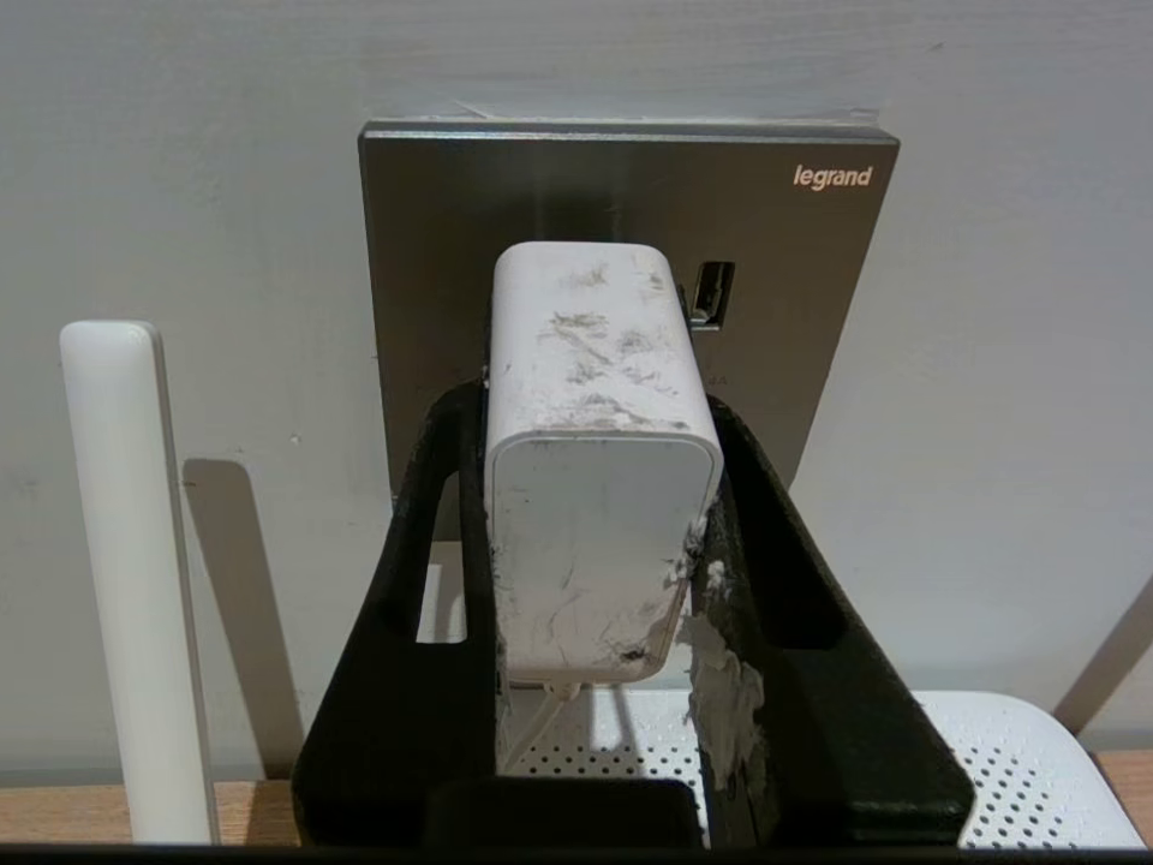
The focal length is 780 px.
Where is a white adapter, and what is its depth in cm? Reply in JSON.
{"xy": [602, 470], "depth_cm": 9.8}
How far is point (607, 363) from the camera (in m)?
0.103
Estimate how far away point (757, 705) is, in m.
0.078
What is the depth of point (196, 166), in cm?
12.6
